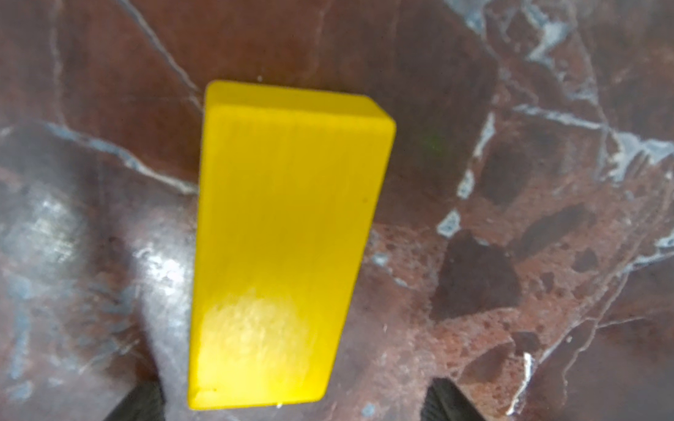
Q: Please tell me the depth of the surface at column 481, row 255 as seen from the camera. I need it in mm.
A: Approx. 106 millimetres
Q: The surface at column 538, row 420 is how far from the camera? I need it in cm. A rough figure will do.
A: Approx. 15 centimetres
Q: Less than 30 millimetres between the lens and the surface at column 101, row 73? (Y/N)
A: N
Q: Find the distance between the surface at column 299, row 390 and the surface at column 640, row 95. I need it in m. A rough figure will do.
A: Approx. 0.09 metres
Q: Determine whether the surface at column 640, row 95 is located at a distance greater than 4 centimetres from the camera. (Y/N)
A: Y
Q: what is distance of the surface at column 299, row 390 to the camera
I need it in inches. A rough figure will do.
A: Approx. 3 inches
